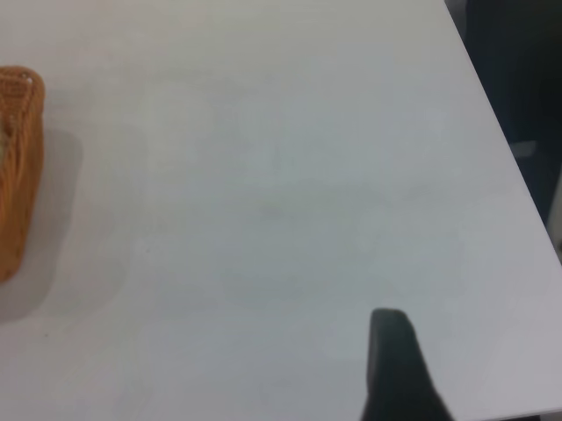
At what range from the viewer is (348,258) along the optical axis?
467mm

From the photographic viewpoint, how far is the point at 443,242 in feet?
1.56

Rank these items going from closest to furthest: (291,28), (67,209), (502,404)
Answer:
(502,404) → (67,209) → (291,28)

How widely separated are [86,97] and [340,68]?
0.897 ft

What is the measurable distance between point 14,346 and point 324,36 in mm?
446

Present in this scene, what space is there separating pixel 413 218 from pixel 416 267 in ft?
0.16

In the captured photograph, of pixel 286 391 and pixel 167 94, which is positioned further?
pixel 167 94

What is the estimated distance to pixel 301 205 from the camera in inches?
19.54

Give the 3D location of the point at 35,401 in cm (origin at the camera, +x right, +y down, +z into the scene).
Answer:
(-18.3, 14.2, 40.9)

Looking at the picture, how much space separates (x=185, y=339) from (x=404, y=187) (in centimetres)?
24.3

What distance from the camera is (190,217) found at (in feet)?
1.61

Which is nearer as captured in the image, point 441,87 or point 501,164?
point 501,164

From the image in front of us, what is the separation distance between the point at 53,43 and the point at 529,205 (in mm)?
533

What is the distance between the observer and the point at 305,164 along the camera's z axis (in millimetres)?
521

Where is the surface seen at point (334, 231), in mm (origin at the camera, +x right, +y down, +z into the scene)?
(52, 15, 481)

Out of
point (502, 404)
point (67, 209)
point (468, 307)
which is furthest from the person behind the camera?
point (67, 209)

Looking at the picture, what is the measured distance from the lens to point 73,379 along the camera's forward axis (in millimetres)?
417

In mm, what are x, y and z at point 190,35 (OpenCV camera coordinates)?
(-99, -207, 617)

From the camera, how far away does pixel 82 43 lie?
61.1 centimetres

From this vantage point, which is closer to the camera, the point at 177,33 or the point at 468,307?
the point at 468,307

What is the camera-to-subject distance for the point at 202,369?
419 mm

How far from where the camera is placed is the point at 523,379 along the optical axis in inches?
16.26

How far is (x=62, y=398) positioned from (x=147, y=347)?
2.78 inches
